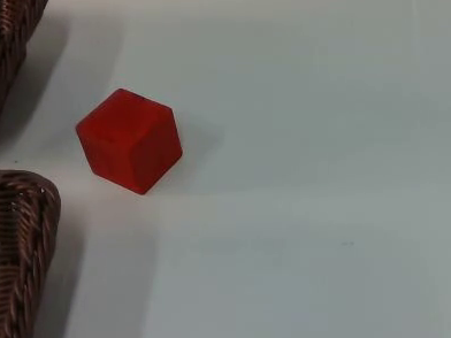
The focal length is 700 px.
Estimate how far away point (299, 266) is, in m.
0.48
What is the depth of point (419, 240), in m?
0.49
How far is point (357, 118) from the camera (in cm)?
57.2
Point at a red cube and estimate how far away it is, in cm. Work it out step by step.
Location: (128, 140)
Opposite edges: (96, 174), (164, 105)
Size in pixels = sqrt((164 - 96)**2 + (174 - 105)**2) = 97 px
Real size ~ 7.5 cm
Distance = focal length * real size / size in pixels = 700 * 7.5 / 97 = 54.1 cm
